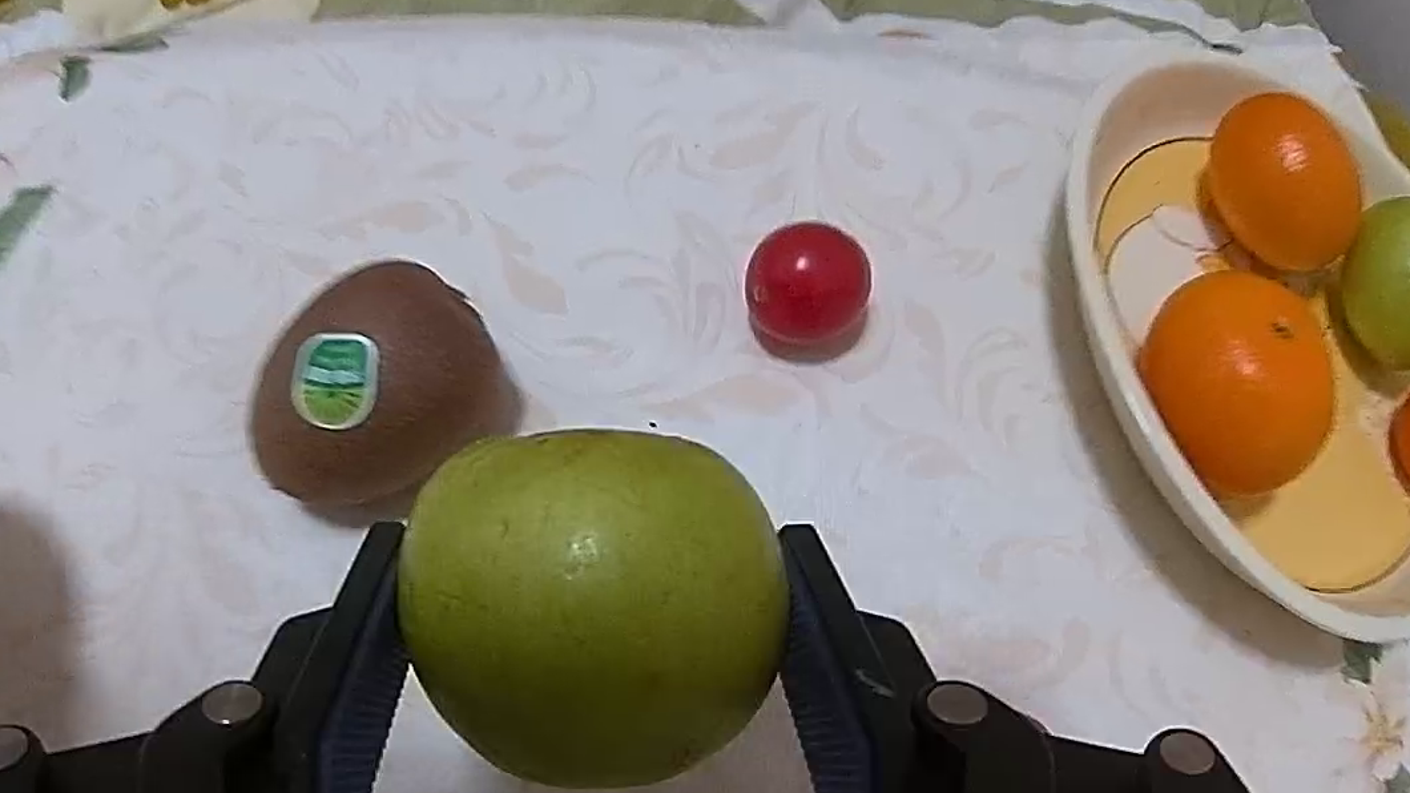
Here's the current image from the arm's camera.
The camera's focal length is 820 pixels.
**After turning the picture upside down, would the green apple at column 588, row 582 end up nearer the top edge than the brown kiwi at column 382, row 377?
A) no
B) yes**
B

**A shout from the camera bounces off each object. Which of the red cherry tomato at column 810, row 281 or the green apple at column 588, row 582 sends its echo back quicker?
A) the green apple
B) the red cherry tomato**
A

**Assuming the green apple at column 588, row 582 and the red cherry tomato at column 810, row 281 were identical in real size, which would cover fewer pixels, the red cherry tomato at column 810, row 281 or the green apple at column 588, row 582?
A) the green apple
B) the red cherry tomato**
B

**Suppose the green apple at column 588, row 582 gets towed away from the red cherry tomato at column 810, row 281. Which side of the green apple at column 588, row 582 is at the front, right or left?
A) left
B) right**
A

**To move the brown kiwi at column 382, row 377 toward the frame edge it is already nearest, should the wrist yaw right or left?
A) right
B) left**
A

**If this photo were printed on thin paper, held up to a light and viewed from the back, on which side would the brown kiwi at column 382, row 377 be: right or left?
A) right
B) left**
A

